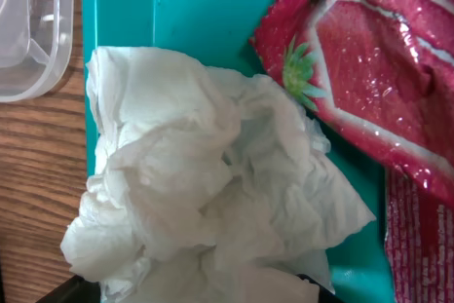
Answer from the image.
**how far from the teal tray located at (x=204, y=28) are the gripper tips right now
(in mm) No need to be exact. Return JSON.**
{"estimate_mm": 79}

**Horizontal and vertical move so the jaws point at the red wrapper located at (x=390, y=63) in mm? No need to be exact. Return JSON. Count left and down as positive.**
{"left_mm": -44, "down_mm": -64}

